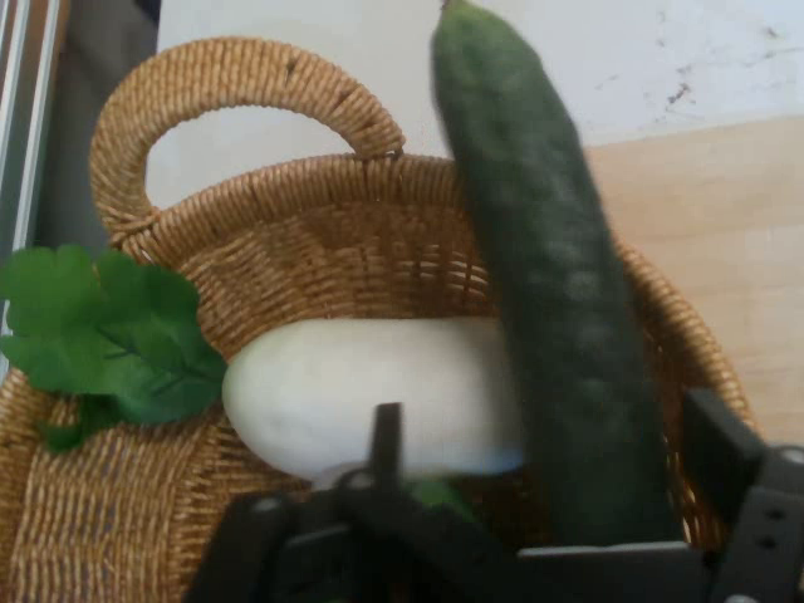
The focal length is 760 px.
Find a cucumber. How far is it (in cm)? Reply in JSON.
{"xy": [591, 408], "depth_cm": 18.0}
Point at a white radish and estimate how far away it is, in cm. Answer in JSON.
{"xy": [305, 386], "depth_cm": 25.3}
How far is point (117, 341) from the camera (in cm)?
27.1
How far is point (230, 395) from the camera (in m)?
0.265
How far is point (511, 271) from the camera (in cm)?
18.6
